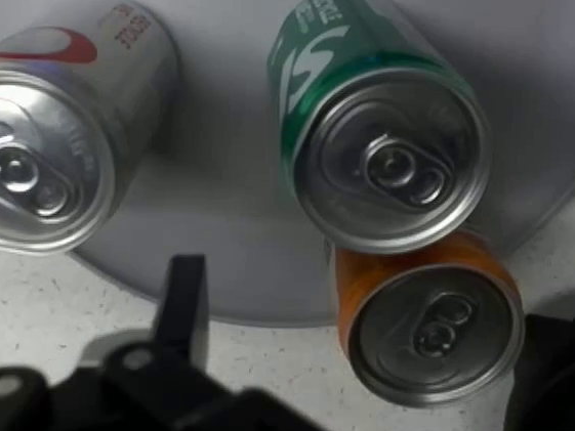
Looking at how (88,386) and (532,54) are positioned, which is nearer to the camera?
(88,386)

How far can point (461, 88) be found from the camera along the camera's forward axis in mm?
189

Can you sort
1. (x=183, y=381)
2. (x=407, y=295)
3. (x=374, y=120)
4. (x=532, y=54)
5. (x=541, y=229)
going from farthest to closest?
(x=541, y=229) → (x=532, y=54) → (x=407, y=295) → (x=374, y=120) → (x=183, y=381)

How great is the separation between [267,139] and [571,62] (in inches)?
4.80

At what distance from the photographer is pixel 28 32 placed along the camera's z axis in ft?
0.720

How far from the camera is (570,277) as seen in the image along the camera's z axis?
0.343 meters

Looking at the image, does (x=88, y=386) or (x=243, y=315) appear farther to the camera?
(x=243, y=315)

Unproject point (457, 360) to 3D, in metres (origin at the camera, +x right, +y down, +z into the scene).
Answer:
(0.053, 0.045, 0.236)

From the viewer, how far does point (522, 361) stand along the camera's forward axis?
33.8 cm

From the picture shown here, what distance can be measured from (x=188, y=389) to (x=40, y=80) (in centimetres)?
11.2

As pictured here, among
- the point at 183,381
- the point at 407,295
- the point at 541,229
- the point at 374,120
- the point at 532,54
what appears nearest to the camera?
the point at 183,381

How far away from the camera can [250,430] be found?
93 mm

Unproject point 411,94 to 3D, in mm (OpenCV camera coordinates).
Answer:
(31, -30, 188)

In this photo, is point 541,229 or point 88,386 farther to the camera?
point 541,229

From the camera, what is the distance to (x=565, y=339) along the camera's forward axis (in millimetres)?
328

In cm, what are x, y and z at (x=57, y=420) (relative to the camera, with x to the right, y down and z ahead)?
(-3.4, 3.1, 11.1)

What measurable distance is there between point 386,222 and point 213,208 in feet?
0.432

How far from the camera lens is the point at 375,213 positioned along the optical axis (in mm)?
201

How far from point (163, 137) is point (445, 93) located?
148 millimetres

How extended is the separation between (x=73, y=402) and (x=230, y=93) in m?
0.201

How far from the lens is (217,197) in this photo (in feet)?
1.045

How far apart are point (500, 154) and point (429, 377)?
0.114m

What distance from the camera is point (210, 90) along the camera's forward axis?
298 millimetres
